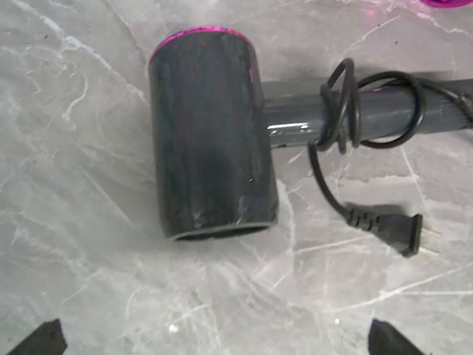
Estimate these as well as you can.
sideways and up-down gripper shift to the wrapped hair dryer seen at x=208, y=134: Left by 0.7 cm, up by 2.1 cm
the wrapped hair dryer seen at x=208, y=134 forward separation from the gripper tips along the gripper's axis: 10.0 cm
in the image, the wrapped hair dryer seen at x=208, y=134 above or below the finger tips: Above
